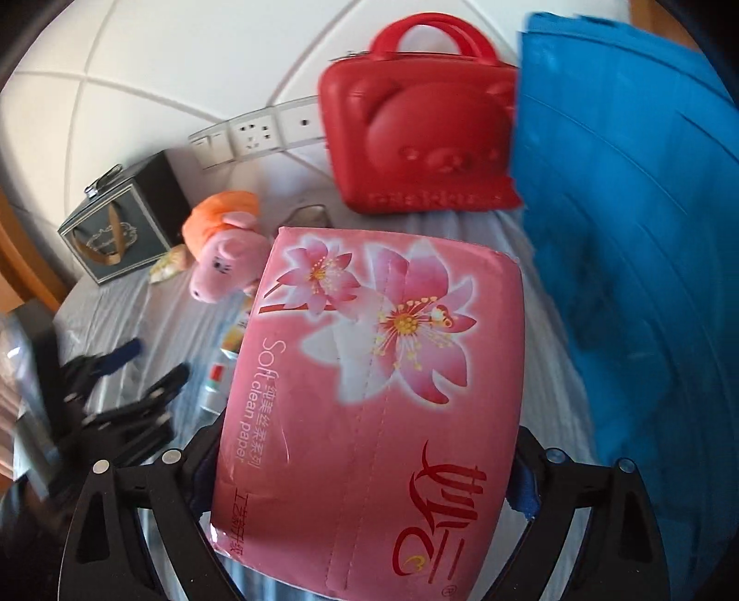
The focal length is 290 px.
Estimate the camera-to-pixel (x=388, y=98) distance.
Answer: Around 24.6 centimetres
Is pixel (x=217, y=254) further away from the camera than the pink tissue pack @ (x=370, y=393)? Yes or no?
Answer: Yes
